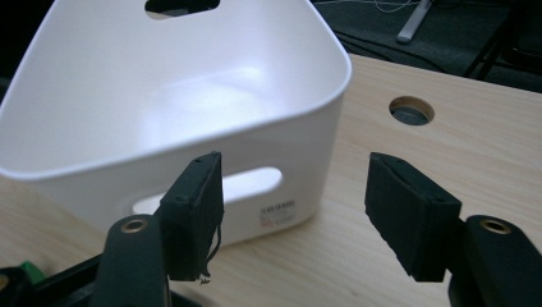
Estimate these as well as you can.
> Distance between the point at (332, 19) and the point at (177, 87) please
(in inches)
Roughly 62.1 inches
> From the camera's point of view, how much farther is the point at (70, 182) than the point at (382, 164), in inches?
Roughly 0.8 inches
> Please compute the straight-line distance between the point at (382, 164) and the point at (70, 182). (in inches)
Roughly 4.6 inches
